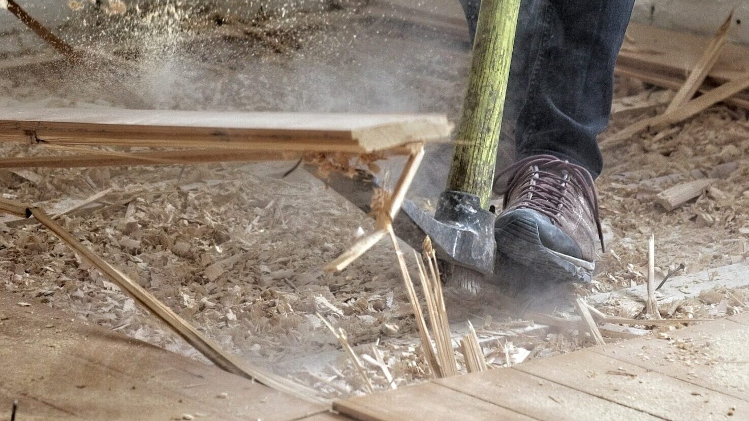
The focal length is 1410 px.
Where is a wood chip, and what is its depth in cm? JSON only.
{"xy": [682, 193], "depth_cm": 231.1}
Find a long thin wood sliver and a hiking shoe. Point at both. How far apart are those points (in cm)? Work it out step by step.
Long thin wood sliver: at (171, 315), depth ≈ 145.9 cm
Hiking shoe: at (548, 219), depth ≈ 183.5 cm
Difference across the image ≈ 42.8 cm
Depth difference = 183.5 - 145.9 = 37.6 cm
Total distance = √(difference across the image² + depth difference²) = √(42.8² + 37.6²) = 57.0 cm
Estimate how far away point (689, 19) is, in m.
3.10
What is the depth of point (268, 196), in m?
2.19
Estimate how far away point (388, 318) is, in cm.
174.2
